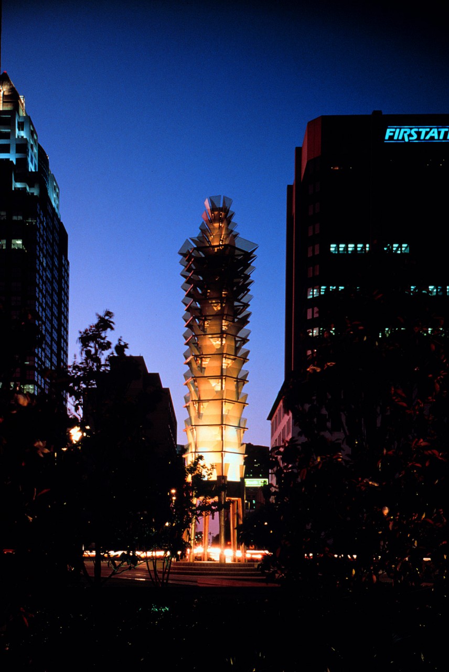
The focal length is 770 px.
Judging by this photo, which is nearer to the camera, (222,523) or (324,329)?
(324,329)

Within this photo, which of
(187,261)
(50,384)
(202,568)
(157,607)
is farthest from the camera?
(187,261)

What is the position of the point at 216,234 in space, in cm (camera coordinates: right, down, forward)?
(-80, -1001, 7619)

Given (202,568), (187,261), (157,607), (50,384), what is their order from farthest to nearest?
(187,261)
(202,568)
(157,607)
(50,384)

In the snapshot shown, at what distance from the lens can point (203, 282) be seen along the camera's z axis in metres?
74.6

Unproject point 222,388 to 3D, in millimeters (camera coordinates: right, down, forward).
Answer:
(-221, 4932, 72250)

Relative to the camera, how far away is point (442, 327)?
17.1 metres

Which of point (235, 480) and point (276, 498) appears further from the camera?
point (235, 480)

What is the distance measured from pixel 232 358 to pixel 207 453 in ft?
30.4

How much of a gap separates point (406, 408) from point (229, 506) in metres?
47.5

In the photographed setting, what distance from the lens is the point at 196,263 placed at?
74.6 meters

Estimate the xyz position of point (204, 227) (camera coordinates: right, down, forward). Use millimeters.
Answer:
(-1964, -10869, 77125)

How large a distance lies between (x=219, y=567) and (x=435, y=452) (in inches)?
2098

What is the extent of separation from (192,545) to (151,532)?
3090cm

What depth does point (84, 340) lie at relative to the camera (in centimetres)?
2698

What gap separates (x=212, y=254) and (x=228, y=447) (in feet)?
60.6

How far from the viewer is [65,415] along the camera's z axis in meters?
21.2

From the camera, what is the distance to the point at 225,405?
72.1 m

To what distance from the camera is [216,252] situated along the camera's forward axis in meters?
74.6

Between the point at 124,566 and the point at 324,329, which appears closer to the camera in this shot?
the point at 324,329

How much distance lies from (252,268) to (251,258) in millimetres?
1007

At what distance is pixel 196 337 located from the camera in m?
74.7

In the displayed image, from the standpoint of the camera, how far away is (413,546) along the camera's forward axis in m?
14.5
